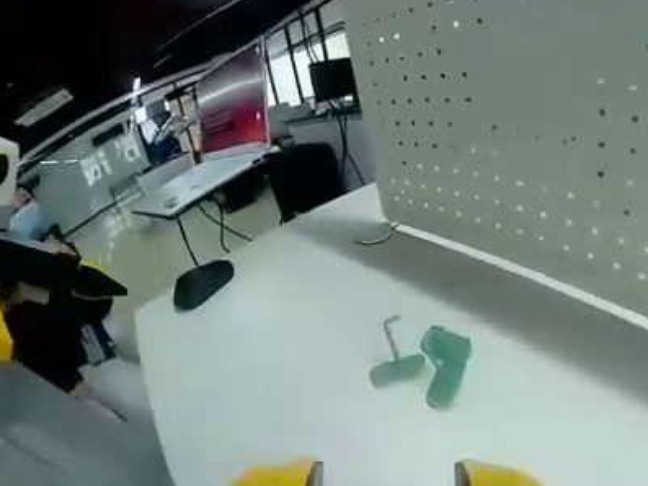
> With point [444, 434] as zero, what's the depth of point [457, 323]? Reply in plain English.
Approximately 91 mm.
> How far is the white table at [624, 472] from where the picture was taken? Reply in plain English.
Somewhere near 114 mm.
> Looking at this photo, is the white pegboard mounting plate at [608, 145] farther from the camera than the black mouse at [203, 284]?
no
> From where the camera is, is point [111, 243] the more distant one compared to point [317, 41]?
no
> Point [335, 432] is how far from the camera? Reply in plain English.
Estimated at 221 mm.
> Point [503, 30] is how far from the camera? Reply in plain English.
221 mm, roughly.
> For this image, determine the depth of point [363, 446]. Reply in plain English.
Somewhere near 205 mm.
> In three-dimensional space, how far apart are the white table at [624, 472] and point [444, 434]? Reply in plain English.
Around 130 mm, point to point.
